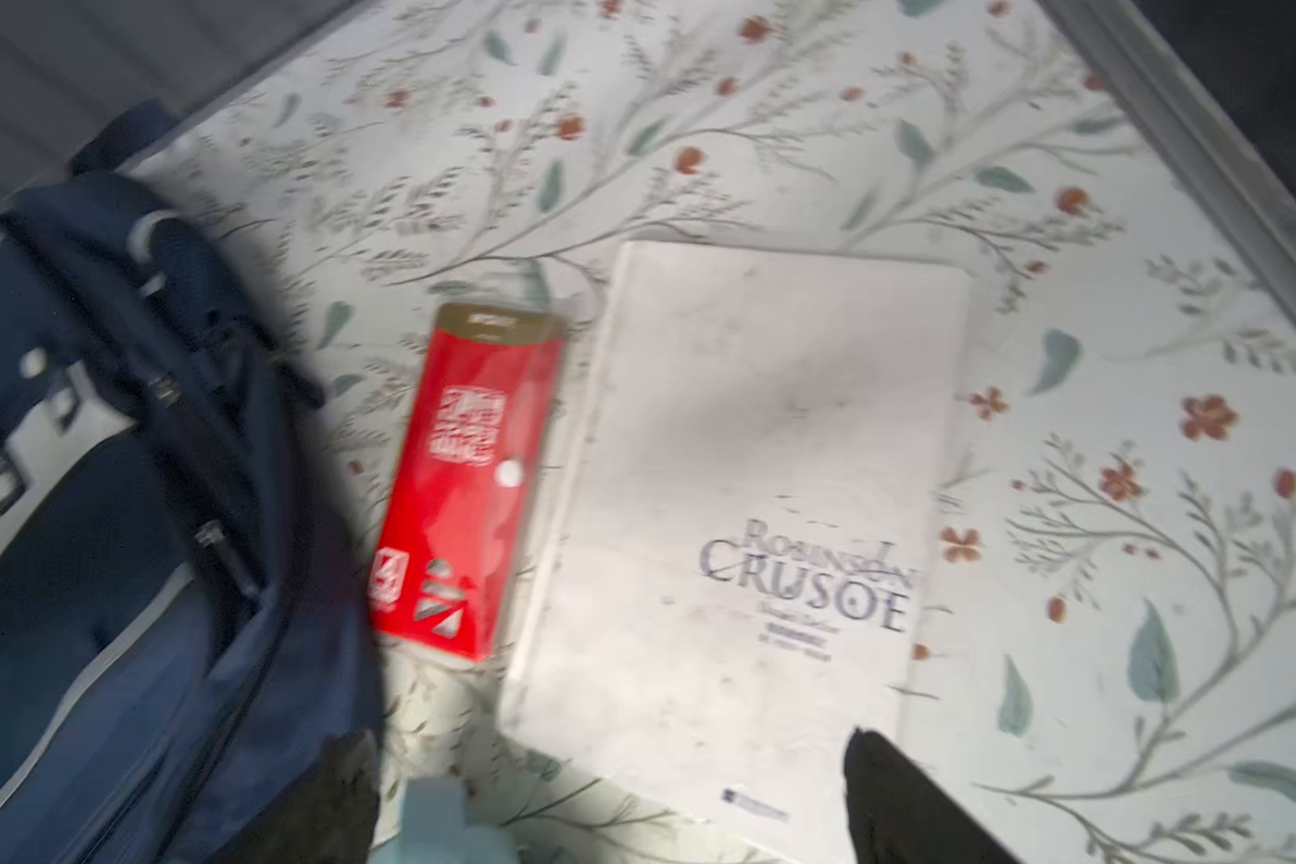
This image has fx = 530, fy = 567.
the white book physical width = 14.8 centimeters
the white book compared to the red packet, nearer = The white book
